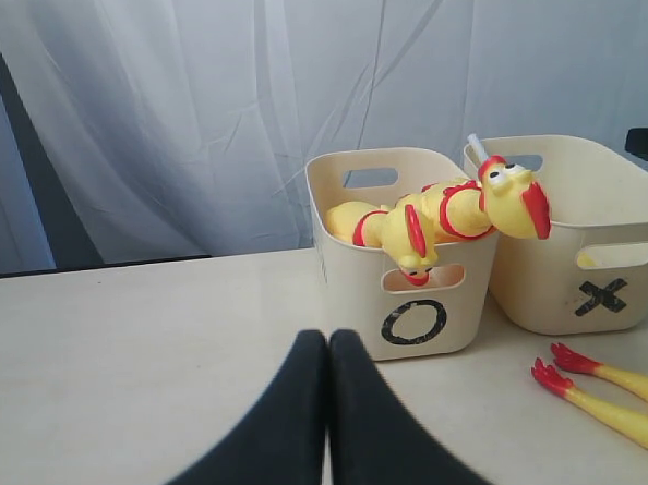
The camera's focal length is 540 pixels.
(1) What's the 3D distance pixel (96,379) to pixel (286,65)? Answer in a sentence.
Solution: Pixel (96,379) and pixel (286,65) sit about 48.4 cm from each other.
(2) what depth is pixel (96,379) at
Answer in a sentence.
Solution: The depth of pixel (96,379) is 54.9 cm.
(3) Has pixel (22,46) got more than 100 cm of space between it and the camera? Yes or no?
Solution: No.
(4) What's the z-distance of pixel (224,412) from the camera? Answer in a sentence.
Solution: Measured from the camera, pixel (224,412) is 50.8 cm away.
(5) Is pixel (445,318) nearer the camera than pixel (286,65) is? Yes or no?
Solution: Yes.
